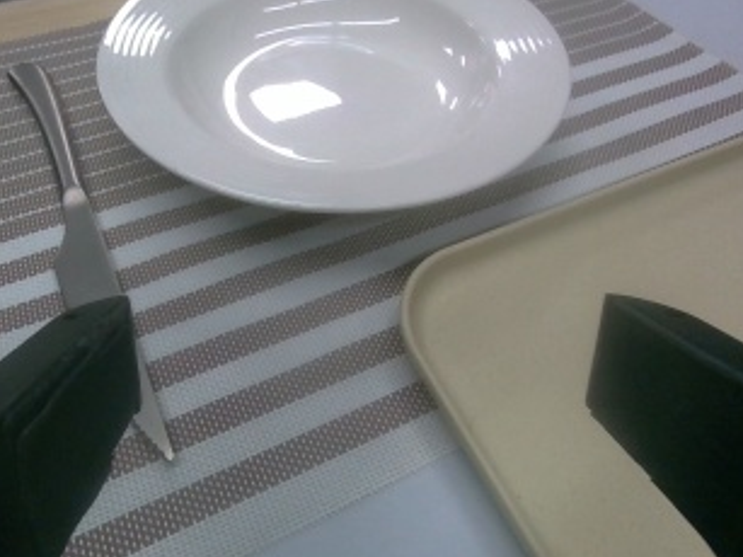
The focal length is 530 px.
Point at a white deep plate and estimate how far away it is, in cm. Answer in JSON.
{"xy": [332, 78], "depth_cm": 26.9}
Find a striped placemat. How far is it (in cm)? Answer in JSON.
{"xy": [284, 311], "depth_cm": 19.7}
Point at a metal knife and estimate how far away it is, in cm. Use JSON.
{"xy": [83, 243], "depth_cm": 21.2}
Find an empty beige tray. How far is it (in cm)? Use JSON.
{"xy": [647, 238], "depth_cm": 21.8}
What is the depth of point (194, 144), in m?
0.21
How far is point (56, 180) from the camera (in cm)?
23.2
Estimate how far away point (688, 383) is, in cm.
7.4
